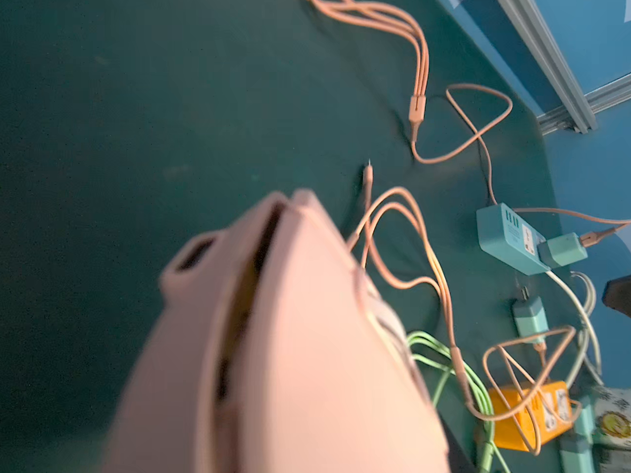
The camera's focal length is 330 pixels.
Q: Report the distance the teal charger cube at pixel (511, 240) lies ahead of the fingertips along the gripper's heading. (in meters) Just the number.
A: 0.26
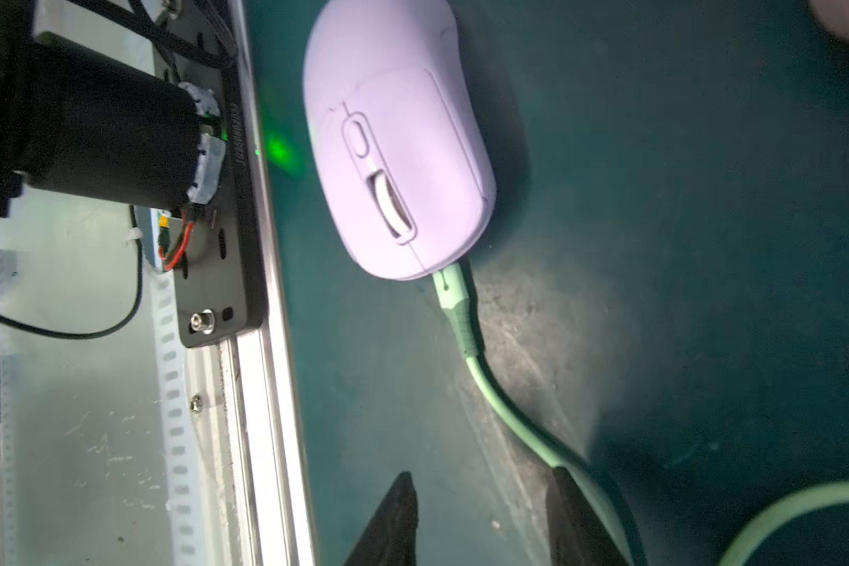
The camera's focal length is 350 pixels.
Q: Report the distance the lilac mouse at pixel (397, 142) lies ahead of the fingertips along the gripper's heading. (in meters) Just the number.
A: 0.06
